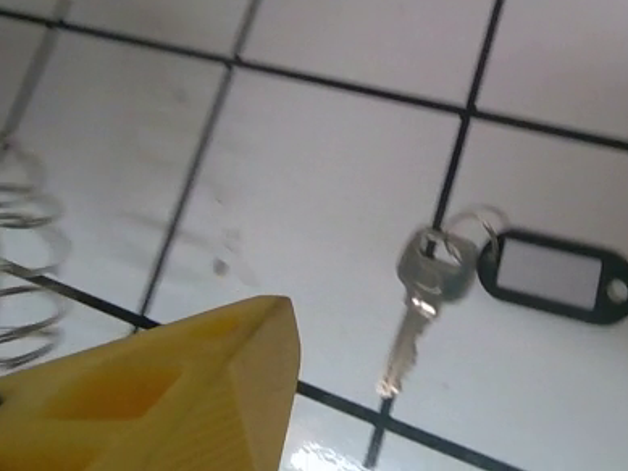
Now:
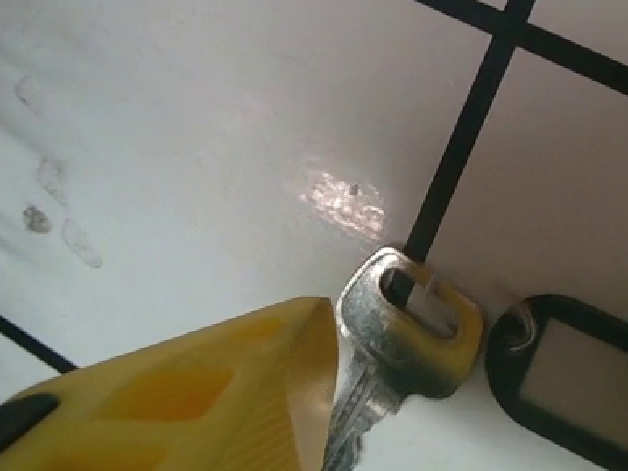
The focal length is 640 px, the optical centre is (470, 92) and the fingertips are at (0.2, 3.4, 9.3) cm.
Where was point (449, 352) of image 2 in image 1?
[459, 275]
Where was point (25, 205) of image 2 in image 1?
[213, 260]
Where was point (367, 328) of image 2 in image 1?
[413, 275]
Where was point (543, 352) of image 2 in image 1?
[506, 257]
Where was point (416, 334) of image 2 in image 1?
[441, 270]
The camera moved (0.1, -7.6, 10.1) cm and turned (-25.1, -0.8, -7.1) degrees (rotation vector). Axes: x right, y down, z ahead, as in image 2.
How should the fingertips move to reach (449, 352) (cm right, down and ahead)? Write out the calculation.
Same point in image 1: (459, 275)
Lens distortion: small
Without the rotation = (459, 275) rotated by (25.1, 0.8, 7.1) degrees = (464, -12)
Shift in y = -12 - 352 = -364 px
Pixels from centre = -12 - 92 = -104 px
Depth = (focal length * move down - pixels from centre * move ahead) / shift = (640 * (-7.6) - (-104) * 10.1) / (-364) = (-4864 - (-1050.4)) / (-364) = -3813.6 / (-364) = 10.5 cm
Right of the camera = (x - centre x) * depth / focal length = (449 - 470) * 10.5 / 640 = -0.3 cm
Down from the camera = (y - centre y) * depth / focal length = (352 - 92) * 10.5 / 640 = 4.3 cm
Offset = (right, down, depth) - fingertips = (-0.3, 4.3, 10.5) - (0.2, 3.4, 9.3) = (-0.5, 0.9, 1.2) cm
Between the fingers? maybe
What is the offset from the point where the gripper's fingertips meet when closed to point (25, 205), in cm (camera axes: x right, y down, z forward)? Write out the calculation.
Same point in image 1: (213, 260)
Lens distortion: small
Without the rotation = (213, 260) rotated by (25.1, 0.8, 7.1) degrees = (224, -57)
Shift in y = -57 - 205 = -262 px
Pixels from centre = -57 - 92 = -149 px
Depth = (focal length * move down - pixels from centre * move ahead) / shift = (640 * (-7.6) - (-149) * 10.1) / (-262) = (-4864 - (-1504.9)) / (-262) = -3359.1 / (-262) = 12.8 cm
Right of the camera = (x - centre x) * depth / focal length = (25 - 470) * 12.8 / 640 = -8.9 cm
Down from the camera = (y - centre y) * depth / focal length = (205 - 92) * 12.8 / 640 = 2.3 cm
Offset = (right, down, depth) - fingertips = (-8.9, 2.3, 12.8) - (0.2, 3.4, 9.3) = (-9.1, -1.1, 3.5) cm
Between the fingers? no
